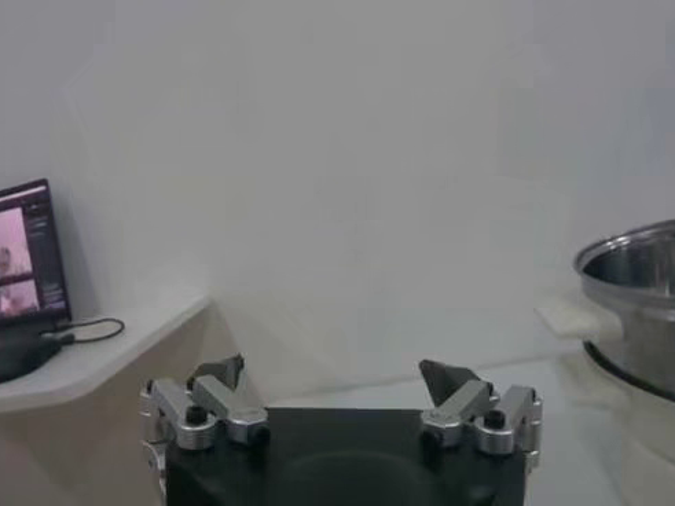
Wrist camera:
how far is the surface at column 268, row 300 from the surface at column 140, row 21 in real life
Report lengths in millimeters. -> 504
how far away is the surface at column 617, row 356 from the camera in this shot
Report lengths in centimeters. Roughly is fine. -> 34
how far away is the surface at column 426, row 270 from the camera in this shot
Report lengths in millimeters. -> 711
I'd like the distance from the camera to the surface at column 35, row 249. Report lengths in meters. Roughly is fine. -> 0.76
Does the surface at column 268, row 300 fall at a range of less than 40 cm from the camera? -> No.
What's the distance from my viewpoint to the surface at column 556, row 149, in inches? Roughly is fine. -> 26
